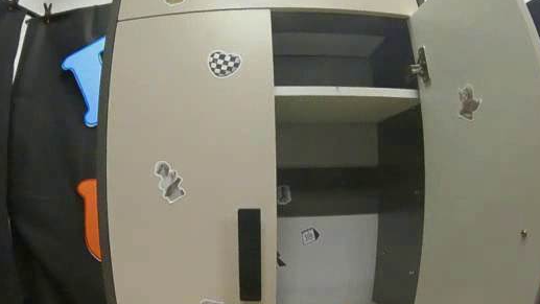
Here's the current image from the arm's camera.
How far off is point (142, 189) from whoever took this picture?
[1] 23.3 centimetres
[2] 6.3 centimetres
[3] 44.9 centimetres
[4] 12.1 centimetres
=> 3
How far away from the viewer does point (136, 154) sit?
[1] 45.3 centimetres
[2] 94.2 centimetres
=> 1
how far point (346, 65) from point (48, 236)
[1] 69.7 centimetres
[2] 99.0 centimetres
[3] 199.6 centimetres
[4] 140.6 centimetres
=> 2
